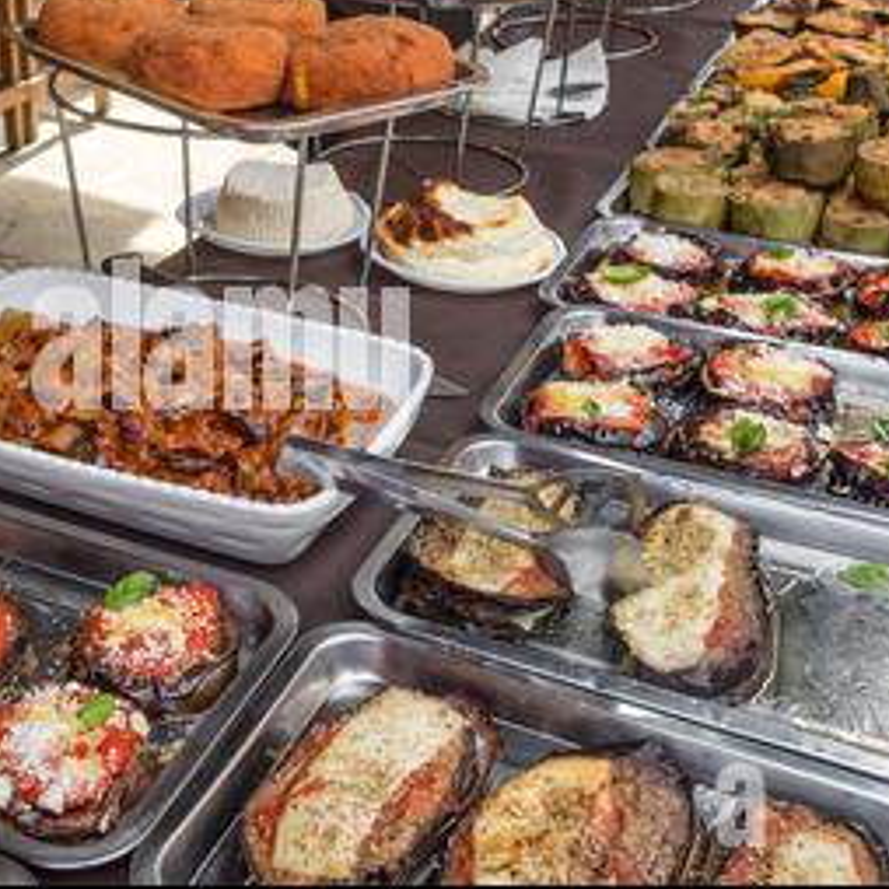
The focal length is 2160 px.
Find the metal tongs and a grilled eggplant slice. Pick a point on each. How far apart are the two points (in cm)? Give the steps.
Metal tongs: at (463, 495), depth ≈ 119.4 cm
Grilled eggplant slice: at (369, 792), depth ≈ 104.1 cm
Gap across the image ≈ 15.0 cm
Depth gap = 119.4 - 104.1 = 15.3 cm
Total distance = √(gap across the image² + depth gap²) = √(15.0² + 15.3²) = 21.4 cm
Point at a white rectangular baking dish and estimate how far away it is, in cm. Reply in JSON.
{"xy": [120, 488], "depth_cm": 119.2}
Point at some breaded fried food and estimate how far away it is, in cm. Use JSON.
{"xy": [365, 64], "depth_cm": 137.3}
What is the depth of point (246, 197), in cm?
163.6
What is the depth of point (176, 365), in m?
1.304
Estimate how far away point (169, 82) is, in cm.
135.5
